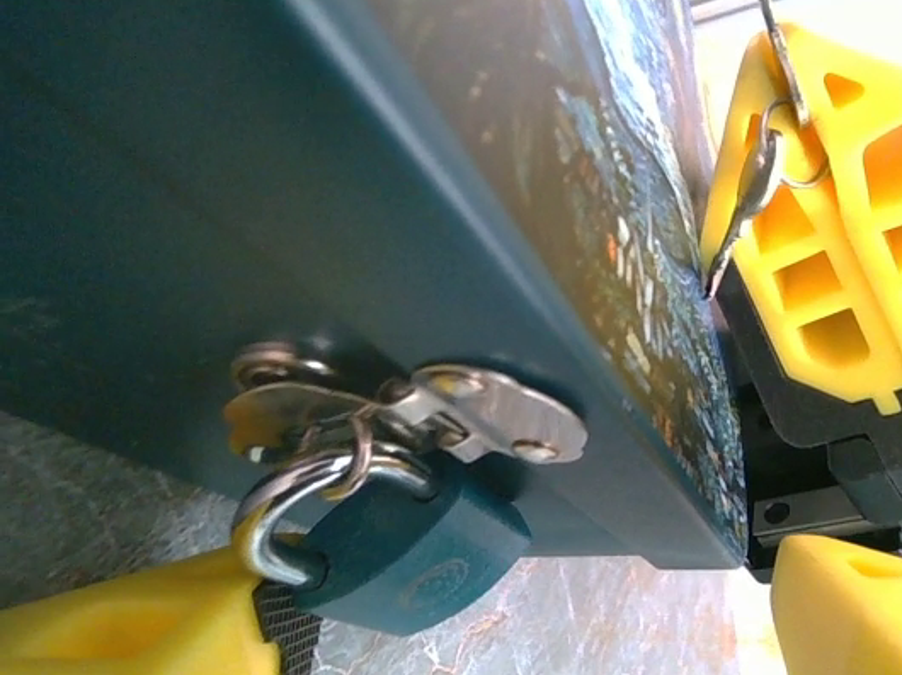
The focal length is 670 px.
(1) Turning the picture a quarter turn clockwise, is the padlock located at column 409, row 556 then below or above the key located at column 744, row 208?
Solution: above
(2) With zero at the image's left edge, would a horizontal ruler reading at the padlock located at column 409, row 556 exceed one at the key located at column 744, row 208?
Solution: no
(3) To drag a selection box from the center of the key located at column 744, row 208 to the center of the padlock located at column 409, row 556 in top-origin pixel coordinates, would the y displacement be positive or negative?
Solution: positive
